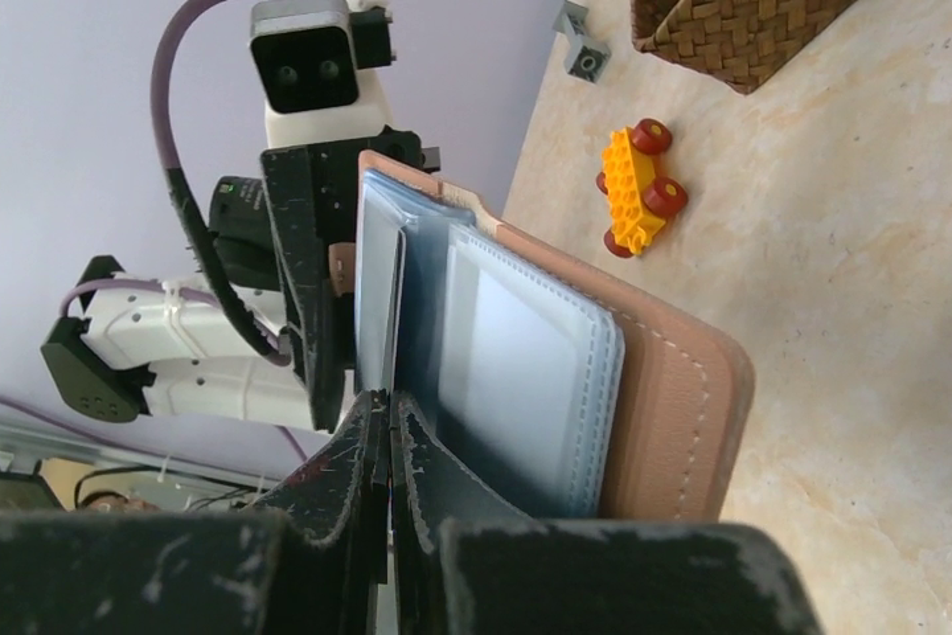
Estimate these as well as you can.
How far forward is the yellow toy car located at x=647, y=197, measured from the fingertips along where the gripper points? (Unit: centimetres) approximately 23.6 cm
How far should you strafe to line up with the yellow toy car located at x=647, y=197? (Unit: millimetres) right 171 mm
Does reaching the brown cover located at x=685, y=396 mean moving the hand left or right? right
